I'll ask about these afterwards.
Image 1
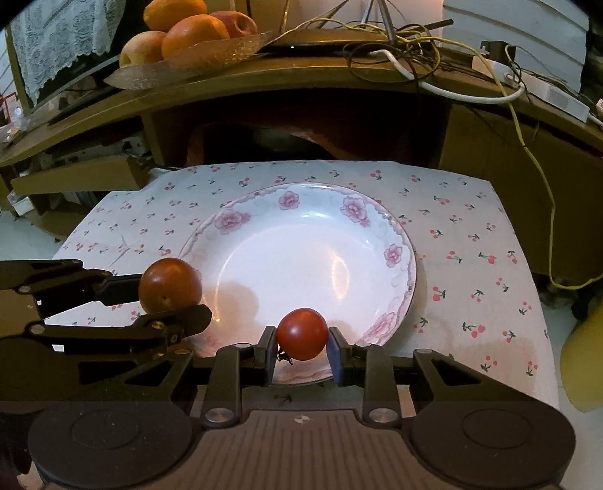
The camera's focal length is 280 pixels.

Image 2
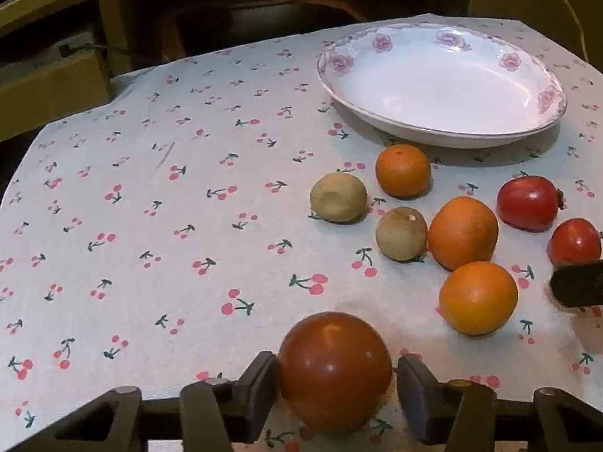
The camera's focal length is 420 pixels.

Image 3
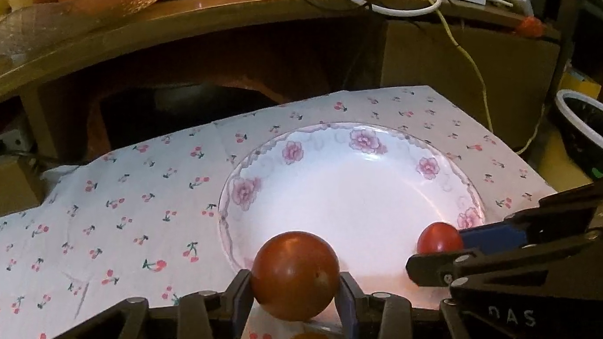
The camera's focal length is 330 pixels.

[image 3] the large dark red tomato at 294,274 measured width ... 37 mm
